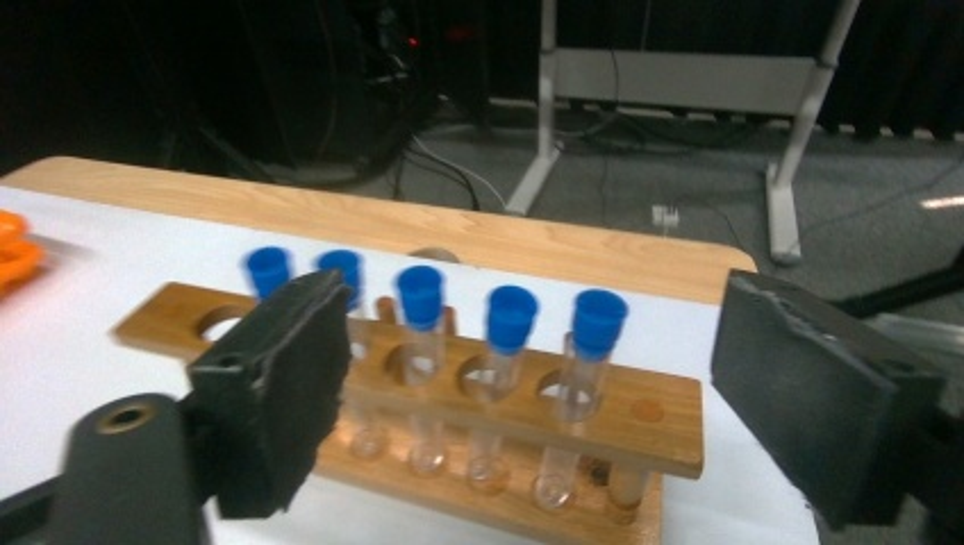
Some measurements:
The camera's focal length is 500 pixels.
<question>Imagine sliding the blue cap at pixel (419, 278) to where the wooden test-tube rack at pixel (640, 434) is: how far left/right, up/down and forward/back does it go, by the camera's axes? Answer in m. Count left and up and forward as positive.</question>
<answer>-0.073, -0.052, -0.005</answer>
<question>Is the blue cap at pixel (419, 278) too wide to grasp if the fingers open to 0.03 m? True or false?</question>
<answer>false</answer>
